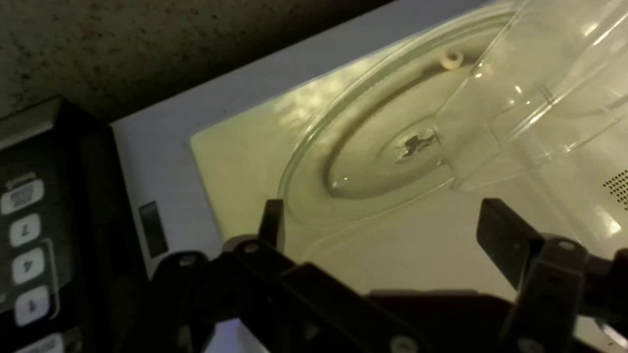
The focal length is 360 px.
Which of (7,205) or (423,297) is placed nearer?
(423,297)

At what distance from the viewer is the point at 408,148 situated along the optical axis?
1.053 feet

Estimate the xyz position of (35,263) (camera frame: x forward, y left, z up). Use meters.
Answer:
(0.128, 0.099, -0.031)

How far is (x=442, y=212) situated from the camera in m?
0.453

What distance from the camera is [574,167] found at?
0.393 m

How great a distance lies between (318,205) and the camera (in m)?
0.348

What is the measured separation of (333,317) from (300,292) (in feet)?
0.038

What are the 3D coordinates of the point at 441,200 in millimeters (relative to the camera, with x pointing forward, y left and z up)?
(456, -159, -30)

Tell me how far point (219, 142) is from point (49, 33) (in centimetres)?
9.2

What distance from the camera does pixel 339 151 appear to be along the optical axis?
0.277 m

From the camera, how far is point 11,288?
12.4 cm

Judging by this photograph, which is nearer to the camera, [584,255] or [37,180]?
[584,255]

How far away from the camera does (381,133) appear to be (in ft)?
0.919

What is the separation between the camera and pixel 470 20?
0.653 feet

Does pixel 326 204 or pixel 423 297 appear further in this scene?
pixel 326 204

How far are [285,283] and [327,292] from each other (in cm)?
1.1
